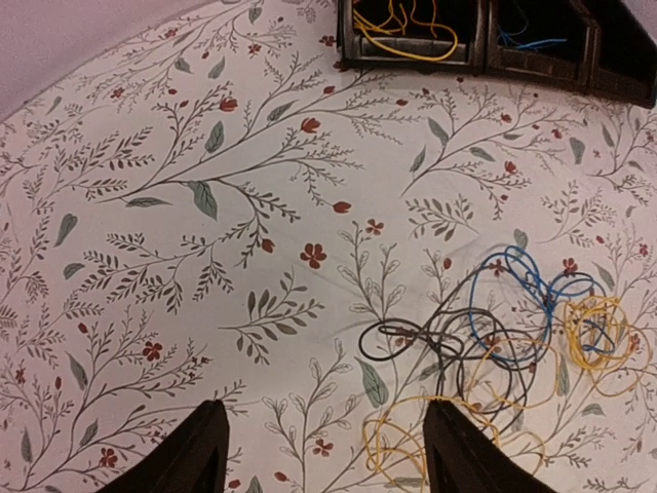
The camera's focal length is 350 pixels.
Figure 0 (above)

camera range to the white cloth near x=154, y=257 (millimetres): 229
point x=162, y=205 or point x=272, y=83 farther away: point x=272, y=83
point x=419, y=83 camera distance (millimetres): 280
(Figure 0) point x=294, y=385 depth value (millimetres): 203
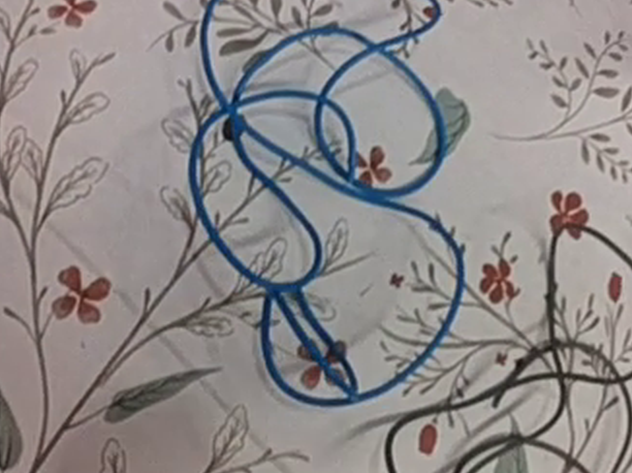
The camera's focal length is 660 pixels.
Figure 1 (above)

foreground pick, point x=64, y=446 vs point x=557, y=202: point x=64, y=446
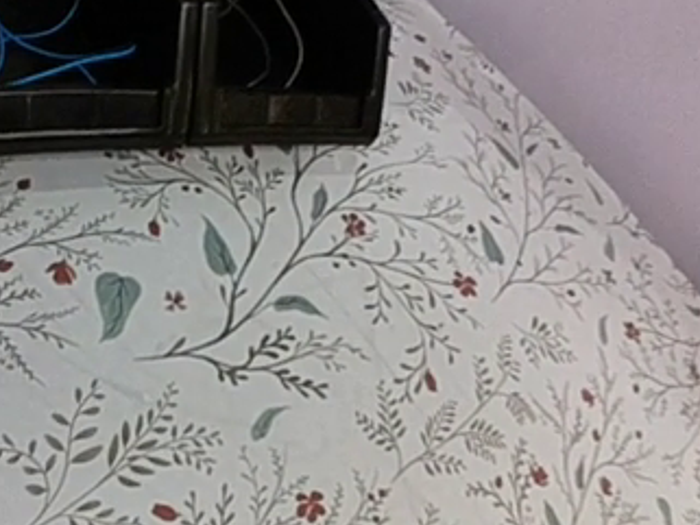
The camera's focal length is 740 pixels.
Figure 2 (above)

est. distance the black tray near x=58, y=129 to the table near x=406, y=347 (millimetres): 195
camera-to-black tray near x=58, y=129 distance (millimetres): 278
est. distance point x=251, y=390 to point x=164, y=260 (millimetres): 69
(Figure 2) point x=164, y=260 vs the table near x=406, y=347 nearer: point x=164, y=260
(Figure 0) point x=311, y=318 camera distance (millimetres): 217
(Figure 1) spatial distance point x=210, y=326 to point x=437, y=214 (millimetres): 71
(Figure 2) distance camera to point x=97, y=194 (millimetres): 315
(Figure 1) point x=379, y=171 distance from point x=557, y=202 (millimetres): 61
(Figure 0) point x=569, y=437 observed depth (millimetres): 184
